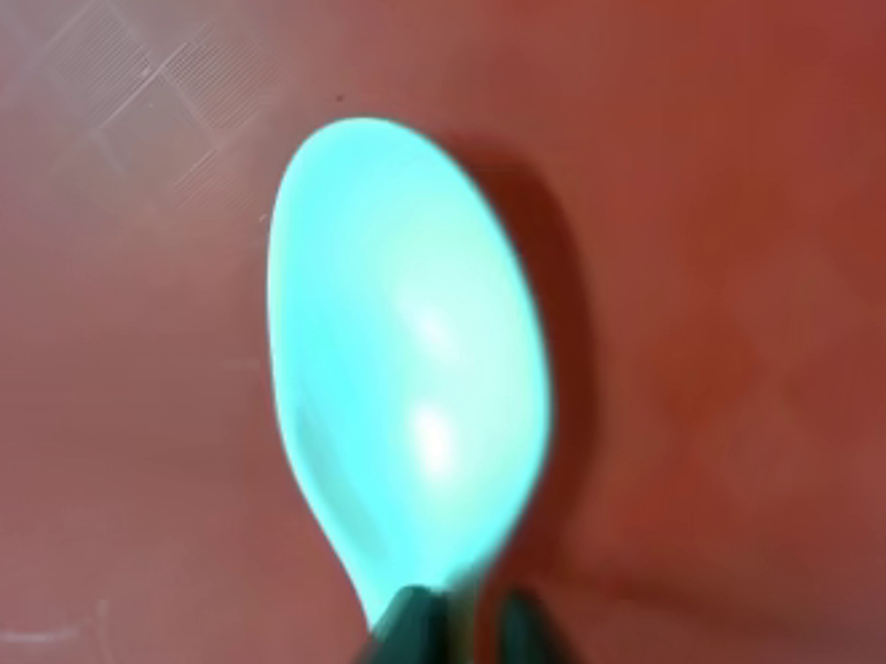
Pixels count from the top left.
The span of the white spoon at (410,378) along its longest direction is 2.1in.
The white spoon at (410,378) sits 3.7in from the camera.
